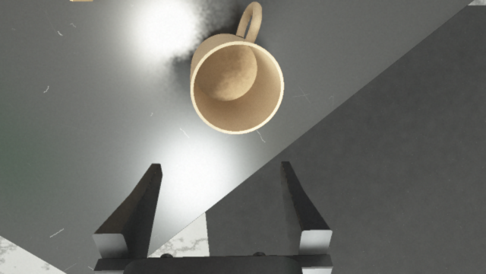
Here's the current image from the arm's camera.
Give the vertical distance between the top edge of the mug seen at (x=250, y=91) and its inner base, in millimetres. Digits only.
109
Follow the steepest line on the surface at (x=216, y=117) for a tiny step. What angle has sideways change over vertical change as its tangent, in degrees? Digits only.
1
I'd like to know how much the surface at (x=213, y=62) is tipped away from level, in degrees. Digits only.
0
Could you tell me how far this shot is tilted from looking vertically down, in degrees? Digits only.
26
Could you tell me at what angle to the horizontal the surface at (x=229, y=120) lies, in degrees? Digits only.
89
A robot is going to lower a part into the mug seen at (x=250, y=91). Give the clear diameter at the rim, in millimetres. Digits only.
93
